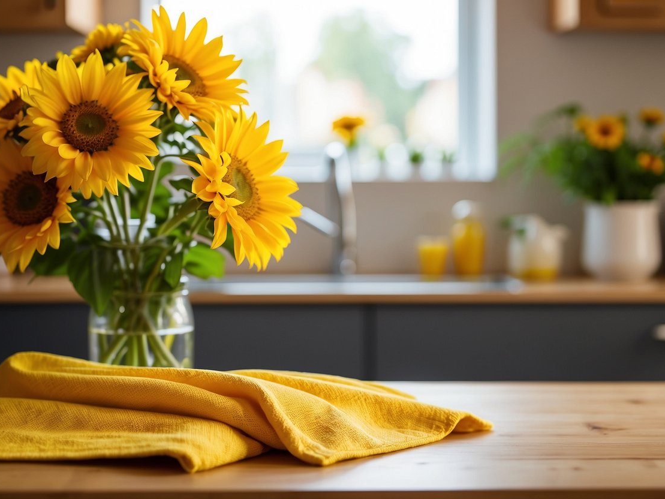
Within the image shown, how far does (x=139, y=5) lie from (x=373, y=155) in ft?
3.24

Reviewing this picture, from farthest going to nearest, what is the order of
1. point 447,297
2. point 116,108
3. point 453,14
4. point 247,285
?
point 453,14
point 247,285
point 447,297
point 116,108

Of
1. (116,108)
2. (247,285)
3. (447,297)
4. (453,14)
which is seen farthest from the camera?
(453,14)

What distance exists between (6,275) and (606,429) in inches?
89.1

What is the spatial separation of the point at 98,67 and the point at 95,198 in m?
0.22

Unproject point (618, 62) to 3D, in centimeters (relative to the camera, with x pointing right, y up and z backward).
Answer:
(101, 66, -282)

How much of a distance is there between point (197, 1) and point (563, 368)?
1.91m

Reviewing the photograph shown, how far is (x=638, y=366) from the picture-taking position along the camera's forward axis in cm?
221

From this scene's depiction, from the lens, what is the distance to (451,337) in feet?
7.19

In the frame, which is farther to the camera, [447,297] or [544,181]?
[544,181]

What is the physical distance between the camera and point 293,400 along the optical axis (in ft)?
2.65

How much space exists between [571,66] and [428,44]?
54cm

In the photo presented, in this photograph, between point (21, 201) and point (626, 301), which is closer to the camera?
point (21, 201)

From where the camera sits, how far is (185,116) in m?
0.82

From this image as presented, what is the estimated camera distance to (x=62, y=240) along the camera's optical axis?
0.90 metres

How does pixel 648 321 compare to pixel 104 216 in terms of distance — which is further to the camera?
pixel 648 321

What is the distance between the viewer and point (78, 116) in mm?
756

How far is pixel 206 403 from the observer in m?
0.77

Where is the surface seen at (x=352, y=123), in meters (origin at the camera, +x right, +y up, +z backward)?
(0.07, 0.41, -2.58)

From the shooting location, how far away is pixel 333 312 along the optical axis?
2170mm

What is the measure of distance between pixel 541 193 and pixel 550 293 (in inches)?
29.7

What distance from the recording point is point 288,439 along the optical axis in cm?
75

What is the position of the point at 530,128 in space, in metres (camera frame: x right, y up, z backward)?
(0.70, 0.43, -2.83)
